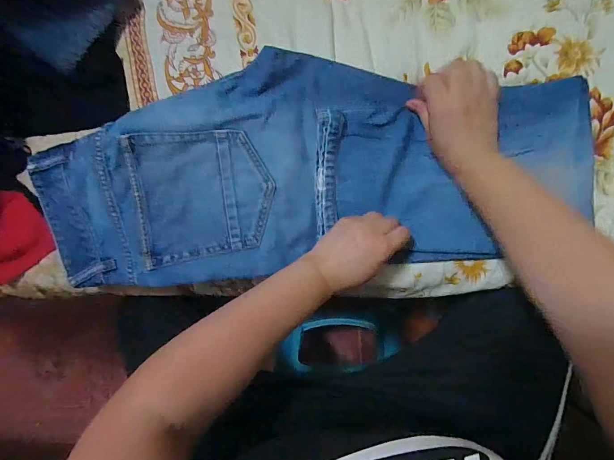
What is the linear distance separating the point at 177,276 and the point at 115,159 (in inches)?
6.20

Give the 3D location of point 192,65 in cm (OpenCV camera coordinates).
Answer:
(-14.3, -20.6, 42.1)

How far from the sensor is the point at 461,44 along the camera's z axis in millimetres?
389

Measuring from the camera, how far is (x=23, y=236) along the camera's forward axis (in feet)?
1.517

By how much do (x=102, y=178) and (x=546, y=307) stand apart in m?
0.481

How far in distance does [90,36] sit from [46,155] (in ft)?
0.514

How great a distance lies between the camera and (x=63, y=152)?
16.32 inches

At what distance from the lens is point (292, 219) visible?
16.28 inches

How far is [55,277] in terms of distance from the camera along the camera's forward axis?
0.467 metres

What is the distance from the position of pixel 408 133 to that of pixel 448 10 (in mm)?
153

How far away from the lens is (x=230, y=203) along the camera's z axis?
41.3cm

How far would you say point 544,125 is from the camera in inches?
14.41

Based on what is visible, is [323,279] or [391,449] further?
[323,279]

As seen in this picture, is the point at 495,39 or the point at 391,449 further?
the point at 495,39

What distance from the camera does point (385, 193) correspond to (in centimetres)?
40.7

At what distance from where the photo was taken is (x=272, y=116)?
1.311 ft

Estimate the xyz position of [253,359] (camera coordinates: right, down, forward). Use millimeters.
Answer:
(-48, 116, 306)

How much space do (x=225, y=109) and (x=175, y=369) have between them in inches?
11.21

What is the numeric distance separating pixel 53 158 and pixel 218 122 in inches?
8.11

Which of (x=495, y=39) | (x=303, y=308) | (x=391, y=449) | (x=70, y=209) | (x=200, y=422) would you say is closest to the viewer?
(x=391, y=449)

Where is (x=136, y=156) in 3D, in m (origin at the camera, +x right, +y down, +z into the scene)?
(-0.201, -0.087, 0.401)

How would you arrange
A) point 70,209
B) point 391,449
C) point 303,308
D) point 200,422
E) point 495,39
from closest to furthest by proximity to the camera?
point 391,449, point 200,422, point 303,308, point 495,39, point 70,209

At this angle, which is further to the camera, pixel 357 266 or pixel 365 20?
pixel 365 20
